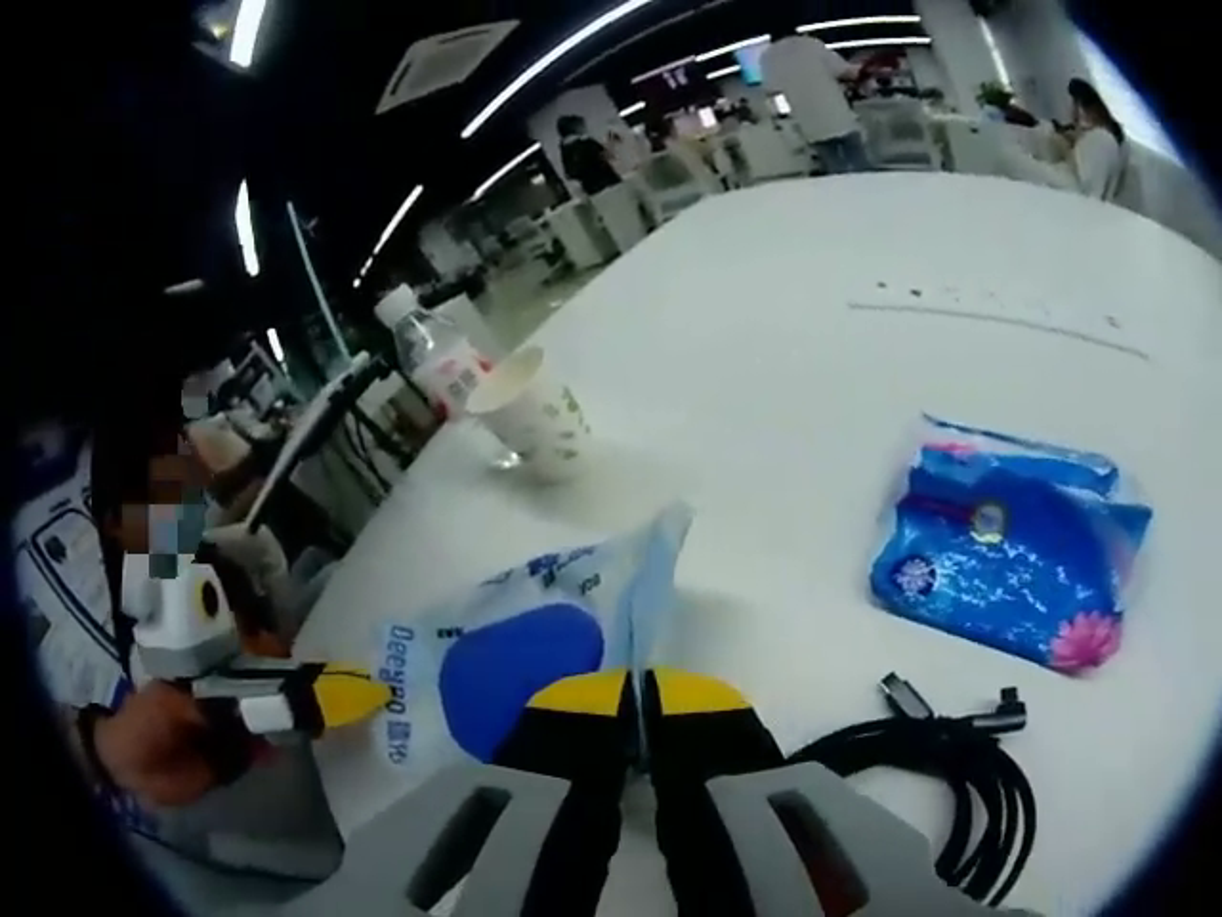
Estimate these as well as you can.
An arrow in the image starts at the blue tissue packet seen at <969, 549> and ends at the paper cup seen at <531, 411>. Ignoring vertical movement, which way does it point, right or left?
Answer: Left
If the blue tissue packet seen at <969, 549> is handed over to where the paper cup seen at <531, 411> sits, which way does it travel in the image, right or left?
Answer: Left
